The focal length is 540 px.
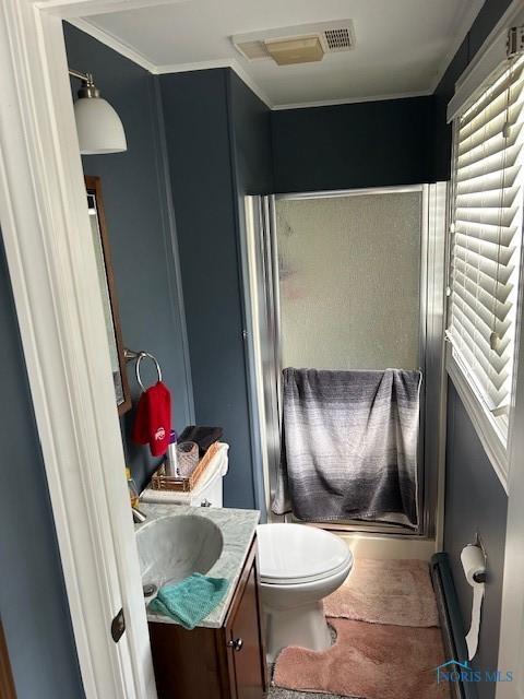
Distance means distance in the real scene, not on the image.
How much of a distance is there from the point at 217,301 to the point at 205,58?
92cm

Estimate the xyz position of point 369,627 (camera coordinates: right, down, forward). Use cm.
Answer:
(46, 118, 230)

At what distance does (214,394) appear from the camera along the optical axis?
2.42 meters

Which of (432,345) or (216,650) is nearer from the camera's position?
(216,650)

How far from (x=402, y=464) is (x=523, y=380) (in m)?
1.82

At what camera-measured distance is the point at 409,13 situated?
5.53 ft

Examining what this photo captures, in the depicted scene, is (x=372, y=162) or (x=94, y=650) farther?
(x=372, y=162)

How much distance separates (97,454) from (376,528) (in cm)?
213

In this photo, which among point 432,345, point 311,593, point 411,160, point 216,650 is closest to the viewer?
point 216,650

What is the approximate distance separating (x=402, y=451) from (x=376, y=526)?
47cm

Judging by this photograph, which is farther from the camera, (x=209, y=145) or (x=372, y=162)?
(x=372, y=162)

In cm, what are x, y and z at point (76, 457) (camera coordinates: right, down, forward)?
(-32, 18, 93)

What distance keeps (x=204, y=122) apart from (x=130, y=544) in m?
1.64

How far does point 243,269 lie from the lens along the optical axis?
228 cm

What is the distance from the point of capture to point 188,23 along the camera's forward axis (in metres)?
1.63

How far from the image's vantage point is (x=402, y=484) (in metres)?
2.62

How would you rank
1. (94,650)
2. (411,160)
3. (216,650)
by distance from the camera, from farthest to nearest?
(411,160), (216,650), (94,650)

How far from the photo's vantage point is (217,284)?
2.28m

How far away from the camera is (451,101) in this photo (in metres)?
1.94

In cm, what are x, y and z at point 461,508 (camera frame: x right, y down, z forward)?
(75, 60, 204)

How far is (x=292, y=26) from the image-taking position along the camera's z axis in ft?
5.69

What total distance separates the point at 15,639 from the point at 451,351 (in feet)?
5.77

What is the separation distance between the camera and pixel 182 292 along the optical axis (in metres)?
2.32
